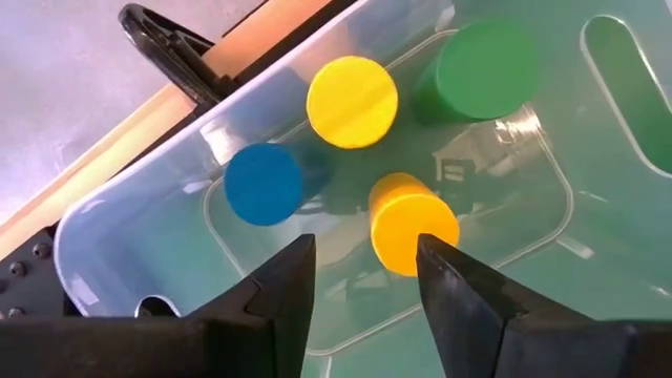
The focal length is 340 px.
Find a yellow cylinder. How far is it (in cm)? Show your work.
Position in the image: (412, 213)
Endpoints: (374, 246), (437, 197)
Size in the image = sqrt((437 - 374)^2 + (246 - 197)^2) = 80 px
Real size ≈ 2.6 cm
Distance from the camera = focal length * real size / size in the image = 340 * 2.6 / 80 = 11.1 cm
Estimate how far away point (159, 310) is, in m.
0.204
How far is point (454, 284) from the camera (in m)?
0.078
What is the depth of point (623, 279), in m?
0.170
